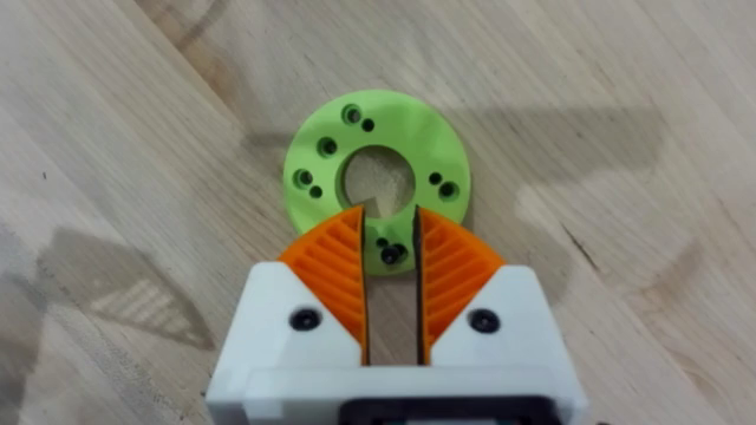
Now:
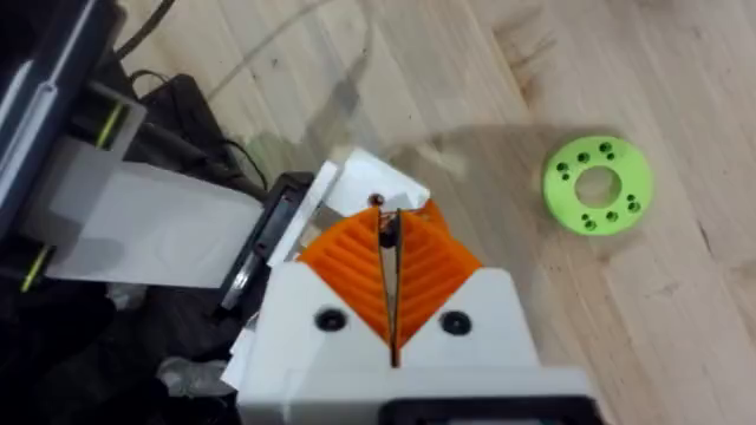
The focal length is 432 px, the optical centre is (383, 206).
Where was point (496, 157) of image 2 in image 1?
[208, 205]
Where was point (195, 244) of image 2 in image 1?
out of view
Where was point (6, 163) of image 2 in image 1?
out of view
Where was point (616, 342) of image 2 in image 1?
out of view
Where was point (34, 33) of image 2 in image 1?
out of view
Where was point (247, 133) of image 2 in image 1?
out of view
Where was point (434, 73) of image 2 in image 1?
[57, 90]
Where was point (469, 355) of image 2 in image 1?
on the gripper
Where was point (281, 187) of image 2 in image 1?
out of view
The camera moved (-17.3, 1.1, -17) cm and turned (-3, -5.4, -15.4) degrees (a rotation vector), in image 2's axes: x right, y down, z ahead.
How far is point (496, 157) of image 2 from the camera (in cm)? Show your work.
Same point in image 1: (208, 205)
Lens distortion: small
Corrected for the turn = (208, 205) rotated by (3, 5.4, 15.4) degrees = (262, 143)
Shift in x = 262 - 496 = -234 px
Pixels from centre = 262 - 383 = -121 px
Depth = (focal length * move right - pixels from centre * move ahead) / shift = (432 * (-17.3) - (-121) * (-17)) / (-234) = (-7473.6 - 2057) / (-234) = -9530.6 / (-234) = 40.7 cm
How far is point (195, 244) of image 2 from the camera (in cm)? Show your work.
Same point in image 1: out of view, so can't triangulate
Depth by eye ≈ 22.5 cm
